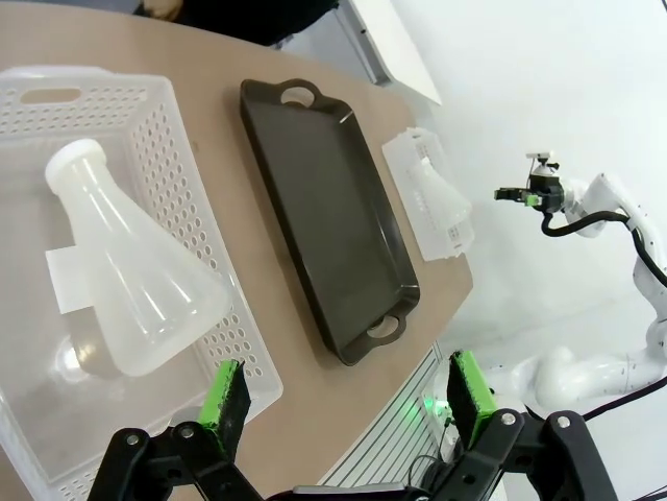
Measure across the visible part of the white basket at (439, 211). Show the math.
Real size ≈ 28.6 cm
Edge pixels: (408, 130), (455, 255)
Apparent size = sqrt((455 - 408)^2 + (255 - 130)^2) = 134 px
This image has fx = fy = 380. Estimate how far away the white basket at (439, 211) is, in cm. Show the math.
Depth = focal length * real size / apparent size = 380 * 28.6 / 134 = 81.1 cm
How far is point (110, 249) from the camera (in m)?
0.225
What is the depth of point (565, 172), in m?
1.362
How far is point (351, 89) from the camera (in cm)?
75.2
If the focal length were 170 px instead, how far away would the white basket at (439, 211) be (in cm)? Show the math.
Depth = focal length * real size / apparent size = 170 * 28.6 / 134 = 36.3 cm
